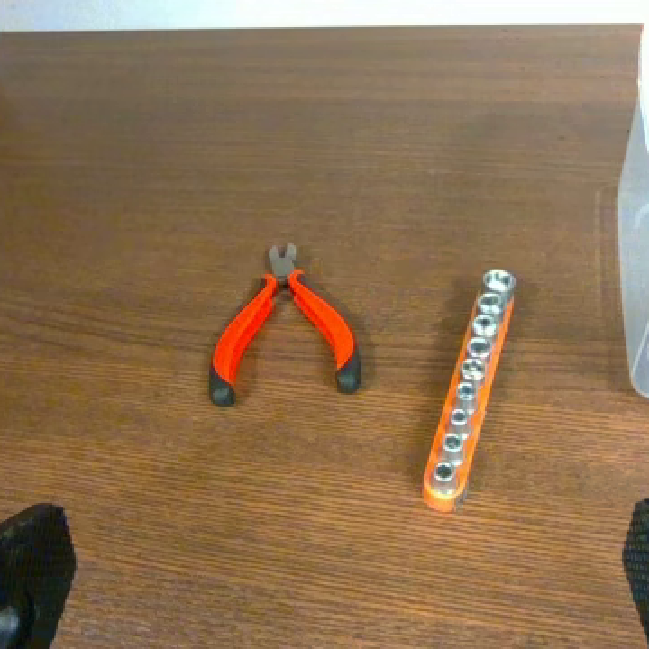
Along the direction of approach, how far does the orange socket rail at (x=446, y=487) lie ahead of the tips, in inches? Around 4.2 inches forward.
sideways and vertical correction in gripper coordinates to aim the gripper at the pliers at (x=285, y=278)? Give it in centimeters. Aligning the claw with the pliers at (x=285, y=278) in the end effector's frame takes 3.7 centimeters left and 4.5 centimeters down.
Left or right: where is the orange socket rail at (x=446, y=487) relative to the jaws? Right for the orange socket rail at (x=446, y=487).
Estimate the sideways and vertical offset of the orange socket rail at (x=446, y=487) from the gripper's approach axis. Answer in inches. It's 1.4 inches right and 3.3 inches down in the gripper's frame.
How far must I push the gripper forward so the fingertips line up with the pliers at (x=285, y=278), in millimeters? About 229 millimeters along the axis.
